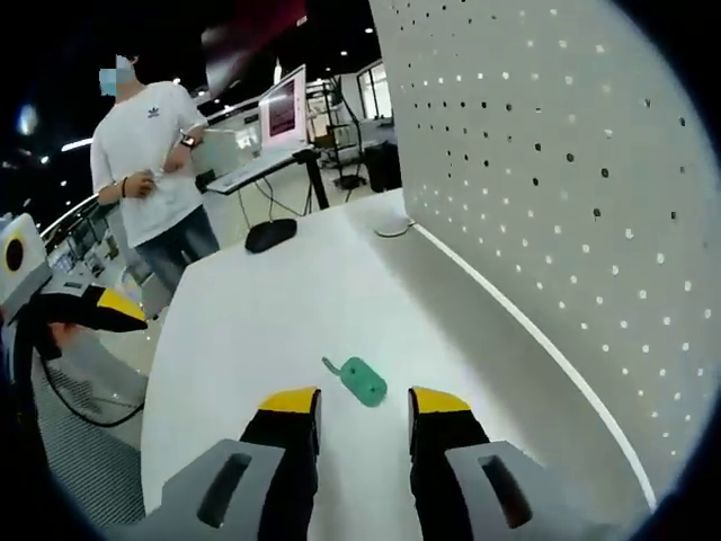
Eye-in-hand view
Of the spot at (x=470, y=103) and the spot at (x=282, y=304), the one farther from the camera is the spot at (x=282, y=304).
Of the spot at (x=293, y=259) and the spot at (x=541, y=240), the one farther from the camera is the spot at (x=293, y=259).
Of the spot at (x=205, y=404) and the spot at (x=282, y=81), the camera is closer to the spot at (x=205, y=404).
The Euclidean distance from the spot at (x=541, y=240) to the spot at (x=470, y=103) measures 124 mm.
